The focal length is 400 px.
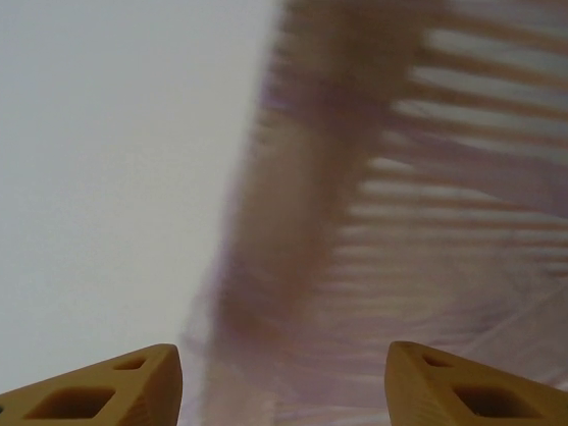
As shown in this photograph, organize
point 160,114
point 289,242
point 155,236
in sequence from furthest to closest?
point 155,236 > point 160,114 > point 289,242

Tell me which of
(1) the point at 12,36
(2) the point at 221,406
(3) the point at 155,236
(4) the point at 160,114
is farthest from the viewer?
(3) the point at 155,236

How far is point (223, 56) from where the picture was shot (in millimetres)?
237

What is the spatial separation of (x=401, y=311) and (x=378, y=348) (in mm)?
12

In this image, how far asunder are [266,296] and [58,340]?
292 mm

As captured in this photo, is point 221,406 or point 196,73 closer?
point 221,406

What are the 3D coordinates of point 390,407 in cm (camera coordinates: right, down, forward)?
(2.5, 4.5, 9.2)

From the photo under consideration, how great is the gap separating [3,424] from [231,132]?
22.0 centimetres

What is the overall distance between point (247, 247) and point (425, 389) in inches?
1.65

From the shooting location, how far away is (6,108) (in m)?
0.217

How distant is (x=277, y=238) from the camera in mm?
80

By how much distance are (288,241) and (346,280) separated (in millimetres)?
16

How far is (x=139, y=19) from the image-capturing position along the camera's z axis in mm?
214

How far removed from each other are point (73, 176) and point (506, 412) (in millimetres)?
251

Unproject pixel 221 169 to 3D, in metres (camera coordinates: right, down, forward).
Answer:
(-0.042, -0.030, 0.274)

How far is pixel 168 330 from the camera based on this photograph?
33.6cm

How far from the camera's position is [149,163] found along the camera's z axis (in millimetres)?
257

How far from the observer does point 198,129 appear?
25.5cm

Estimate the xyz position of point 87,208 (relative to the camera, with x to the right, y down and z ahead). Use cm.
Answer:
(-12.8, -0.3, 26.0)

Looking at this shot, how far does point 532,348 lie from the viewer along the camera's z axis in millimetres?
111

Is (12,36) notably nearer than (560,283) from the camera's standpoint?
No

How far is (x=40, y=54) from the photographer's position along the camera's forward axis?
0.209m

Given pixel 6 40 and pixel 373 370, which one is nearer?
pixel 373 370
